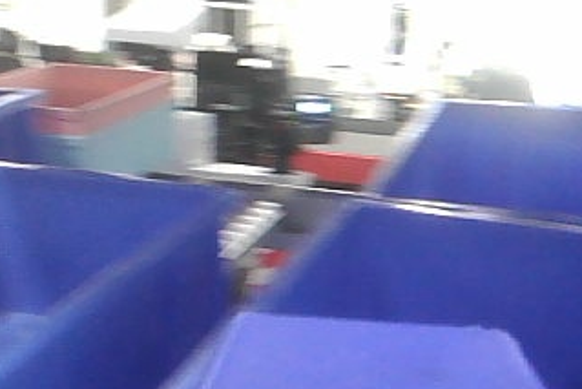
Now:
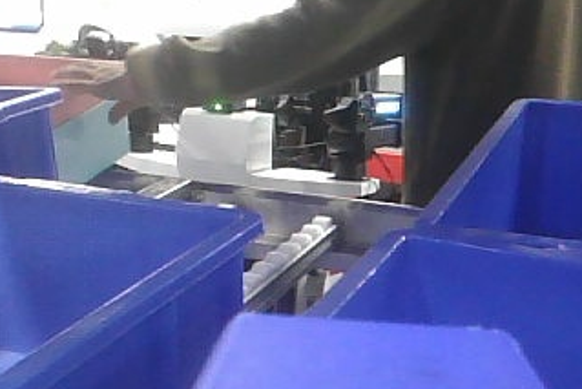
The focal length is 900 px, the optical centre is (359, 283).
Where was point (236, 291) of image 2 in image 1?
[215, 256]
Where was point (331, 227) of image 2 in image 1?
[275, 208]
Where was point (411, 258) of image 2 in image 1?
[361, 222]
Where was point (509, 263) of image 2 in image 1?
[438, 224]
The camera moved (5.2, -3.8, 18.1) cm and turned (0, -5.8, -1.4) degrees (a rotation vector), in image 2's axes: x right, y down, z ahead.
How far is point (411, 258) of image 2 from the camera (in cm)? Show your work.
Match in image 1: (361, 222)
Lens distortion: small
Corrected for the turn = (361, 222) rotated by (0, 5.8, 1.4) degrees = (454, 223)
Shift in x = 454 − 411 = 43 px
Pixels from centre = 454 − 359 = 95 px
Depth = (focal length × move right − pixels from centre × move ahead) / shift = (900 × 5.2 − 95 × 18.1) / 43 = (4680 − 1719.5) / 43 = 2960.5 / 43 = 68.8 cm
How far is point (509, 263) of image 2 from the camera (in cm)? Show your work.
Match in image 1: (438, 224)
Lens distortion: small
Corrected for the turn = (438, 224) rotated by (0, 5.8, 1.4) degrees = (532, 226)
Shift in y = 226 − 263 = -37 px
Pixels from centre = 226 − 283 = -57 px
Depth = (focal length × move down − pixels from centre × move ahead) / shift = (900 × (-3.8) − (-57) × 18.1) / (-37) = (-3420 − (-1031.7)) / (-37) = -2388.3 / (-37) = 64.5 cm
